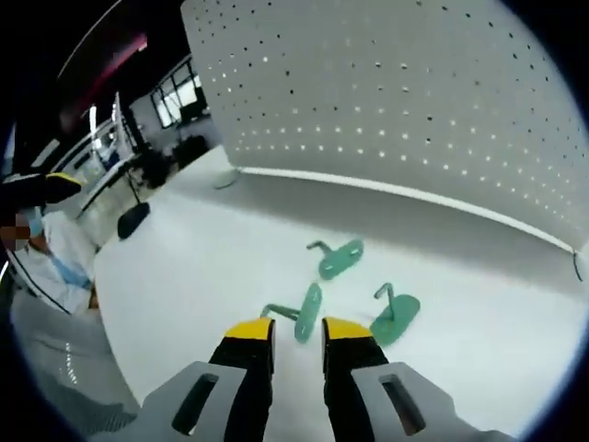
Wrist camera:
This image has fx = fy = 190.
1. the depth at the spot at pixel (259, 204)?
~25.5 centimetres
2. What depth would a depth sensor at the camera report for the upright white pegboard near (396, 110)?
~15.3 centimetres
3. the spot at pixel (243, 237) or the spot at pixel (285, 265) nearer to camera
the spot at pixel (285, 265)
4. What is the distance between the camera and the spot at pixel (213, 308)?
~15.5 centimetres
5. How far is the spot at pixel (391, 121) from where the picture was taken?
~16.4 centimetres
